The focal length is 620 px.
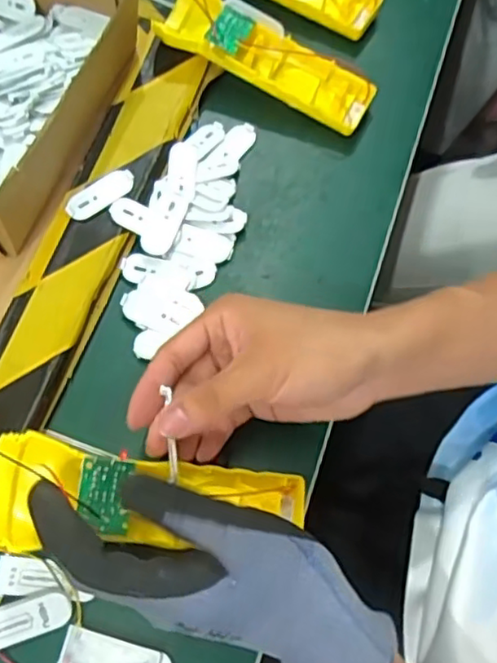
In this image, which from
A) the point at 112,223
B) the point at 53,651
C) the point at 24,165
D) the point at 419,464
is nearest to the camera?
the point at 53,651

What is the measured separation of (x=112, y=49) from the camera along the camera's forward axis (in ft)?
1.38

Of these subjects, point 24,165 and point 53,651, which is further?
point 24,165

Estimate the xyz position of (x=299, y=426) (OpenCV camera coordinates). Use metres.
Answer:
(0.028, 0.056, 0.364)

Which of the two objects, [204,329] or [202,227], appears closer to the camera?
[204,329]

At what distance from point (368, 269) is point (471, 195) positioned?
10.81 inches

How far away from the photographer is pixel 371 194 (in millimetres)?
450

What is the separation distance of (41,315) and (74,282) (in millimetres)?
30

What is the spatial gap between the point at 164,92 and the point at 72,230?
5.04 inches

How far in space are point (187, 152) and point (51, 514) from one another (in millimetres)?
271

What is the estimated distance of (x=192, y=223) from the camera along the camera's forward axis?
41.7cm

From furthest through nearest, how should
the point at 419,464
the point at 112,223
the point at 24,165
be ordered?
1. the point at 419,464
2. the point at 112,223
3. the point at 24,165

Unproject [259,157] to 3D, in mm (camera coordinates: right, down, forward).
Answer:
(6, -125, 449)

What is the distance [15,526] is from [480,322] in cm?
26.4

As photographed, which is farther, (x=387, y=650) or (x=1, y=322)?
(x=1, y=322)

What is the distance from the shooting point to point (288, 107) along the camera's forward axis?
0.46 m

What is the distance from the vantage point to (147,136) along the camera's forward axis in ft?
1.44

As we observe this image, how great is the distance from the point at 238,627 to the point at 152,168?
295mm

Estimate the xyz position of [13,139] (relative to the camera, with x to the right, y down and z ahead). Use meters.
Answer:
(-0.155, -0.126, 0.394)

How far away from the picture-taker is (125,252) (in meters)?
0.41

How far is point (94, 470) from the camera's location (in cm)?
28.6

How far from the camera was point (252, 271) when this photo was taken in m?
0.42

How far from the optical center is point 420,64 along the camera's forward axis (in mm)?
493
